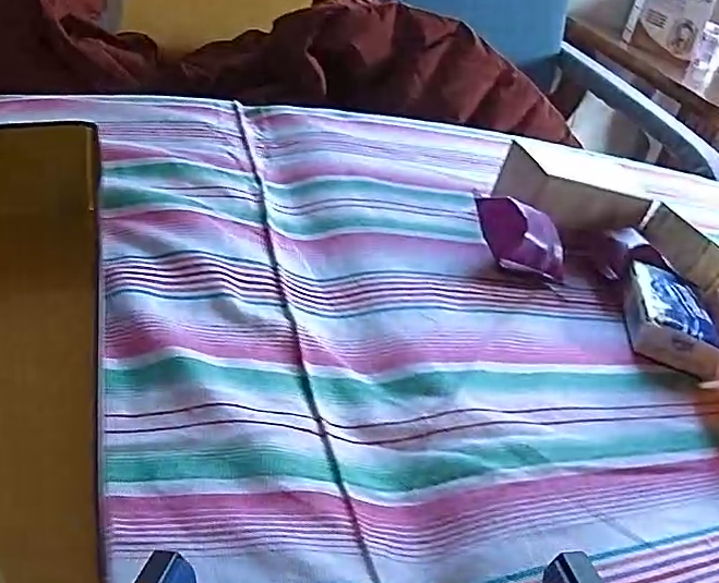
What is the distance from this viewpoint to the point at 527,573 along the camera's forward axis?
0.691 feet

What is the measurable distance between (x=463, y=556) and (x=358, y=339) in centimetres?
11.8

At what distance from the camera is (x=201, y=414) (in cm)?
23.6

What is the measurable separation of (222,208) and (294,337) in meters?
0.111

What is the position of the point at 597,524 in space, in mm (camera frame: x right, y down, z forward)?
(92, 88, 234)

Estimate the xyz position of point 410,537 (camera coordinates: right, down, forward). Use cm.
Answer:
(1.8, 8.4, 21.7)

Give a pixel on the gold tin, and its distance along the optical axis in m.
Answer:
(78, 298), 0.282 m

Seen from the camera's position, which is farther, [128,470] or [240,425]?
[240,425]

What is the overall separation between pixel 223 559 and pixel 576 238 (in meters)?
0.325

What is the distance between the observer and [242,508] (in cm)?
21.0

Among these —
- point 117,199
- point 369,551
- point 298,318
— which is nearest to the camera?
point 369,551

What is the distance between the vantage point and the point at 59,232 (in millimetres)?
317

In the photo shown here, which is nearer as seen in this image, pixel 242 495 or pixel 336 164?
pixel 242 495

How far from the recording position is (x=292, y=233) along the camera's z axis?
374 millimetres

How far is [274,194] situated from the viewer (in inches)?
16.04

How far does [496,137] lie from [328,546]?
1.527 feet

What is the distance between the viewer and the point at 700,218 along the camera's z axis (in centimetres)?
57.6

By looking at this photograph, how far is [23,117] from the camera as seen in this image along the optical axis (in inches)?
16.57
